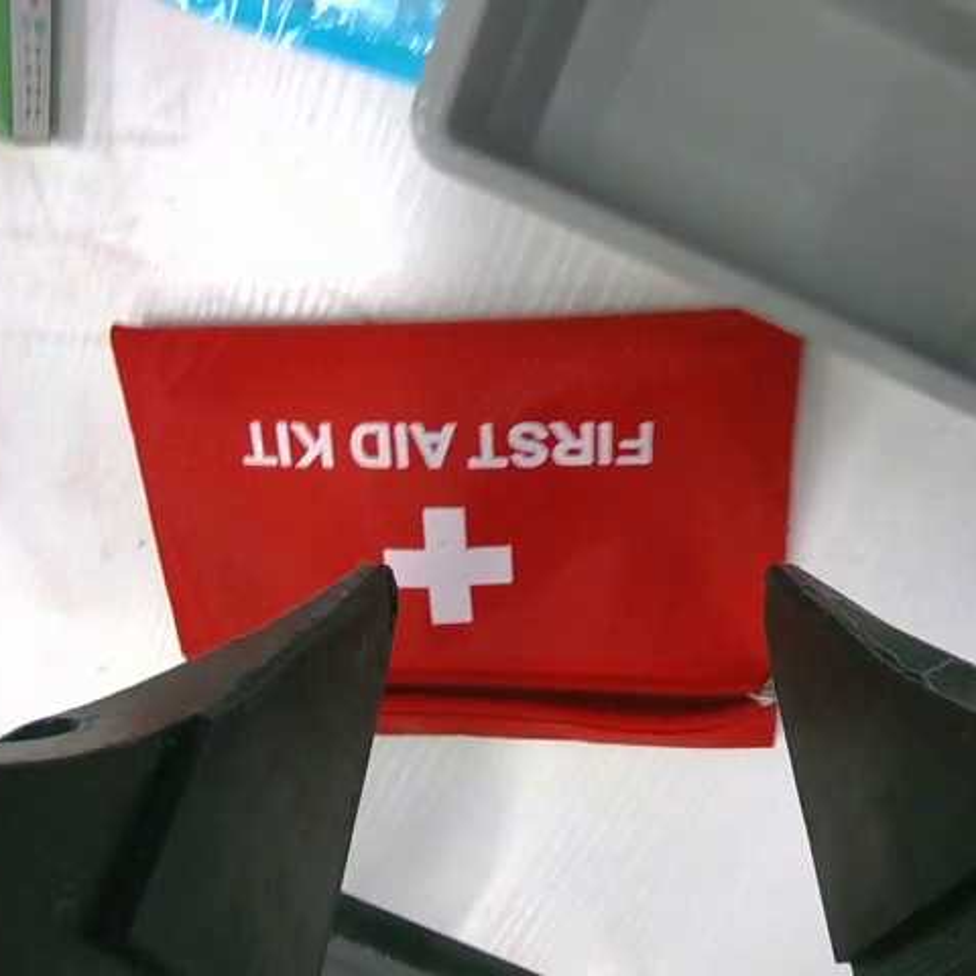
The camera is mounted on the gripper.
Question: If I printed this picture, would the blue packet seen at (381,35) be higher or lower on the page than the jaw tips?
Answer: The blue packet seen at (381,35) is higher in the picture.

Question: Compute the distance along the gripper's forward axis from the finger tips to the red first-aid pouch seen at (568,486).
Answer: Around 0.060 metres forward.

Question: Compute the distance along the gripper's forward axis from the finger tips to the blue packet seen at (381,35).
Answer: Around 0.131 metres forward.

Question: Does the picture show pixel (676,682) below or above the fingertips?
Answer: In the picture, pixel (676,682) is below the fingertips.

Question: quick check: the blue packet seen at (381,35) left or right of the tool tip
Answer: Going by the photo, left.

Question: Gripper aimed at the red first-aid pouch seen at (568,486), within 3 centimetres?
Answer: no

